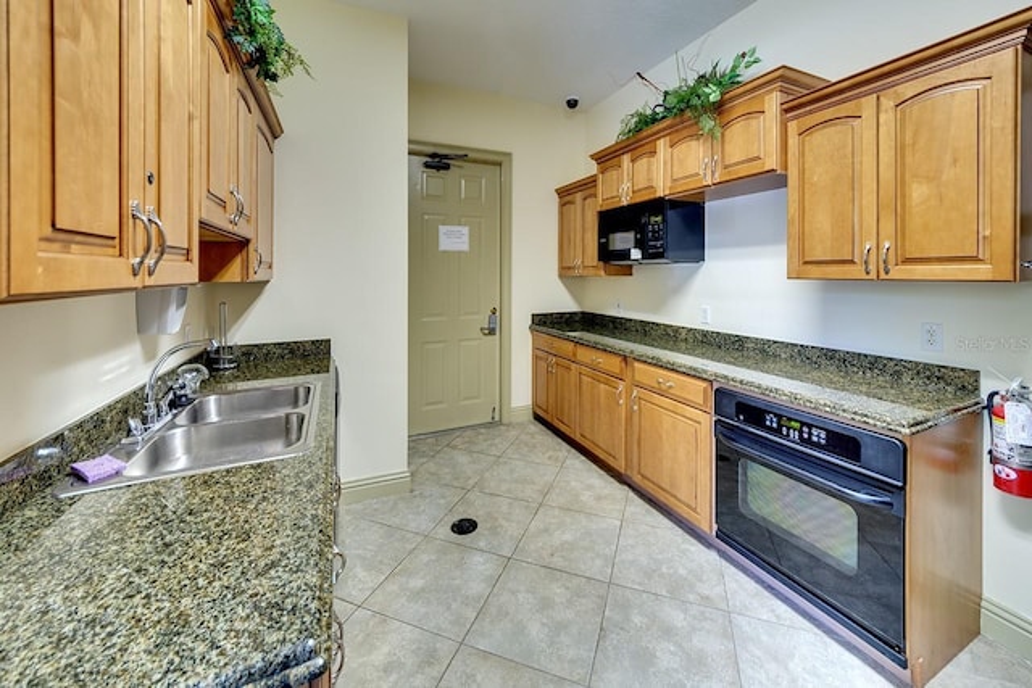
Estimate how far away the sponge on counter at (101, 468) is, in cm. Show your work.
Edges: (75, 475), (124, 461)
True size: about 12.7 cm
Apparent size = sqrt((124 - 75)^2 + (475 - 461)^2) = 51 px
Focal length: about 470 px
Depth = focal length * true size / apparent size = 470 * 12.7 / 51 = 117.0 cm
